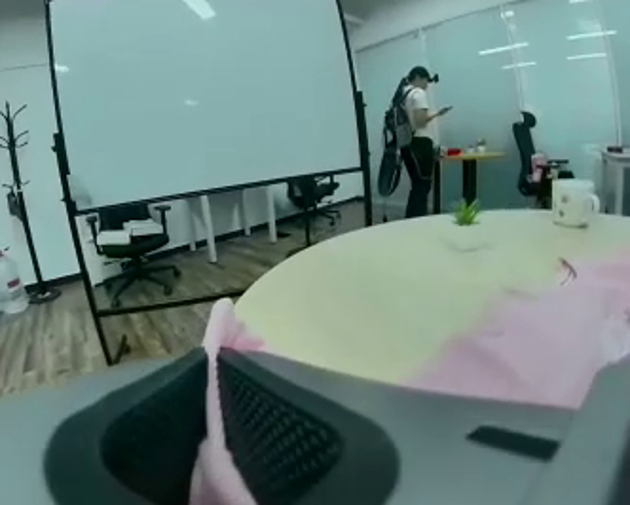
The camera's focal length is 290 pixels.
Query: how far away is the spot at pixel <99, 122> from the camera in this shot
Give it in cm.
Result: approximately 74.2 cm
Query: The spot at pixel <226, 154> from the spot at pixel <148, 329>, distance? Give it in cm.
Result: approximately 119.7 cm
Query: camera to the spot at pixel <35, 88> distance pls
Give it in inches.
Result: approximately 55.1 in
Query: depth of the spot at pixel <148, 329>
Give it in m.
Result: approximately 1.509 m
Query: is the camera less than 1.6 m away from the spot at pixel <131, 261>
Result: no
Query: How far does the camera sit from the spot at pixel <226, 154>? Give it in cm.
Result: approximately 98.4 cm
